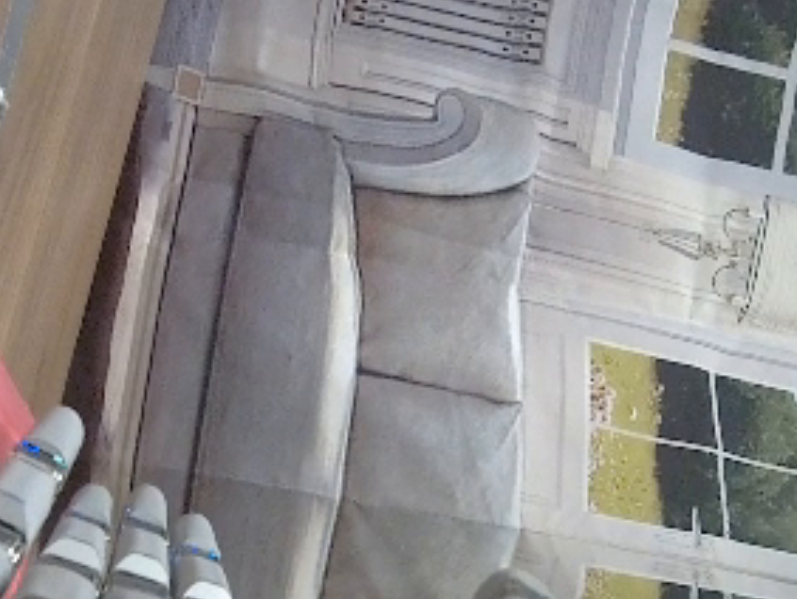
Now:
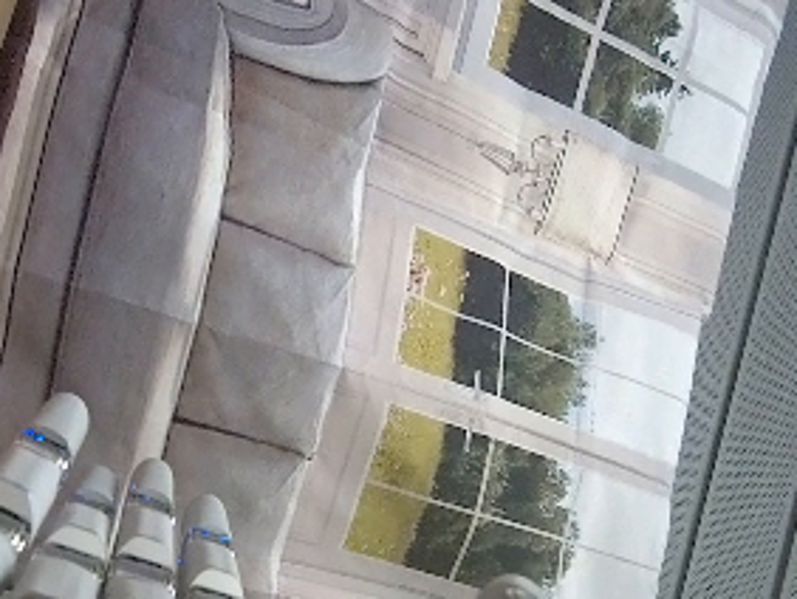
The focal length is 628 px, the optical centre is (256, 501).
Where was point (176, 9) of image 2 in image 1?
[287, 151]
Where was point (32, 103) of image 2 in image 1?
[141, 282]
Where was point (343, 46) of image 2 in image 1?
[479, 153]
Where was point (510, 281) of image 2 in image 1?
[716, 387]
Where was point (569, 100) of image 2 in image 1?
[765, 160]
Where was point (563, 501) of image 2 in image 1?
out of view
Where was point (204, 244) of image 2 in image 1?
[341, 405]
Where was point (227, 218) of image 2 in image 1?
[364, 372]
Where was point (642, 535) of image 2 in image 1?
out of view
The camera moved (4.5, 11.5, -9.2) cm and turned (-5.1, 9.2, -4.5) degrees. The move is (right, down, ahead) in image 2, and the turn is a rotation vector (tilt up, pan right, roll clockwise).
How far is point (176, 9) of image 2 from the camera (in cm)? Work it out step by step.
Match in image 1: (287, 151)
Lens distortion: small, but non-square pixels can throw off triangulation
Depth by eye ≈ 62.5 cm
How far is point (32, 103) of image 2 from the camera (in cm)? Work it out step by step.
Match in image 1: (141, 282)
Lens distortion: small, but non-square pixels can throw off triangulation
Depth by eye ≈ 58.9 cm
